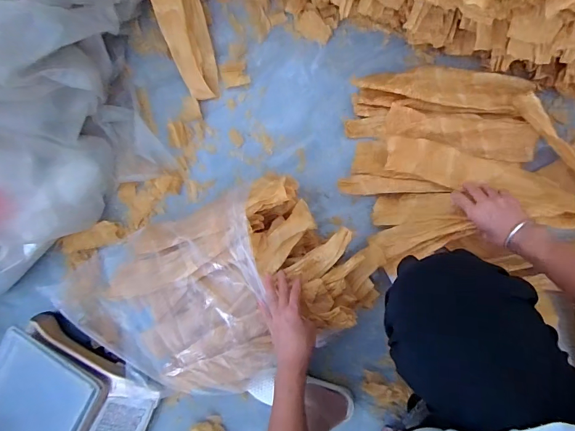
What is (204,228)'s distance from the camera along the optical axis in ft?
2.18

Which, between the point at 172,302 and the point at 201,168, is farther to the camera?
the point at 201,168

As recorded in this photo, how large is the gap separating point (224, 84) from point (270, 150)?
0.18 meters

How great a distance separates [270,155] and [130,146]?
12.23 inches

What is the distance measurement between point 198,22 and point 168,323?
24.12 inches

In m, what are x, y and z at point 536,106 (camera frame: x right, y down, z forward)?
(0.391, -0.172, 0.503)

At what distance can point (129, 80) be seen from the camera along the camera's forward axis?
0.80 meters

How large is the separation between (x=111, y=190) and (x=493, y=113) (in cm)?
79.9

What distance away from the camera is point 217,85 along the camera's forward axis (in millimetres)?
764

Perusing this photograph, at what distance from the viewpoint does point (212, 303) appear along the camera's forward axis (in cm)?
62.7

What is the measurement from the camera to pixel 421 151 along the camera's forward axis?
0.62m

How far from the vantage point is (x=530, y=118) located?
52.6 cm

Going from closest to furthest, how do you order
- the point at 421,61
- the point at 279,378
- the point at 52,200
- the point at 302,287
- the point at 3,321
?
the point at 279,378 < the point at 302,287 < the point at 421,61 < the point at 52,200 < the point at 3,321

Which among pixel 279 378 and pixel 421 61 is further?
pixel 421 61

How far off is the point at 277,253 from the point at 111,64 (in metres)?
0.53

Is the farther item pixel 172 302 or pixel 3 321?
pixel 3 321

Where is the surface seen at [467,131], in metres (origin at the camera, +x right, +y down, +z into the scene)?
(0.325, -0.152, 0.591)

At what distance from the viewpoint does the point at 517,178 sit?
57.4 centimetres

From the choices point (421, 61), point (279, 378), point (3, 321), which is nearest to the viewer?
point (279, 378)

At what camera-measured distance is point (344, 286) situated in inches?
23.04

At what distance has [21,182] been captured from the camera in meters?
0.76

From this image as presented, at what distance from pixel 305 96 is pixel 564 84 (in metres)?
0.47

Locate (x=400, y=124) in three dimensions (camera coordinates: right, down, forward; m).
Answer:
(0.218, -0.176, 0.642)
